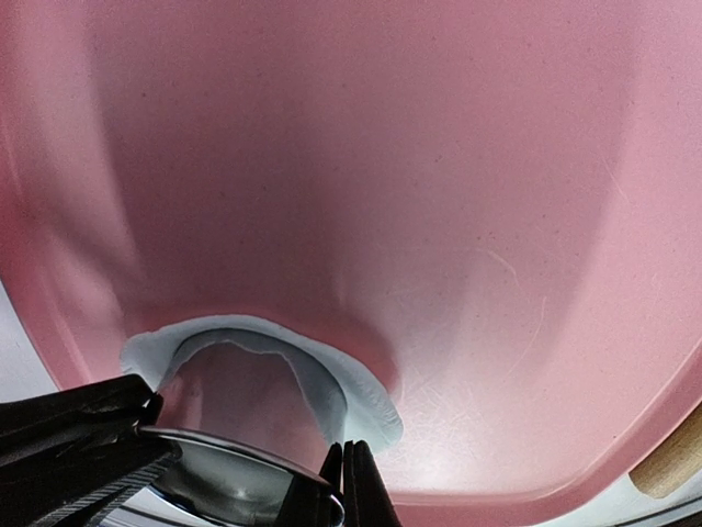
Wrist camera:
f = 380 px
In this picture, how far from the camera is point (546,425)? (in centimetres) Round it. I'd say 10 centimetres.
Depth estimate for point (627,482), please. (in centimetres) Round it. It's about 14 centimetres away.
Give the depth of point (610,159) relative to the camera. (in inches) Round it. It's roughly 2 inches from the lens.
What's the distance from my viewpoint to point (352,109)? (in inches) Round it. Around 2 inches.
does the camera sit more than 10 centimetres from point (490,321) no
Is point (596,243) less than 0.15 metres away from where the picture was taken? yes
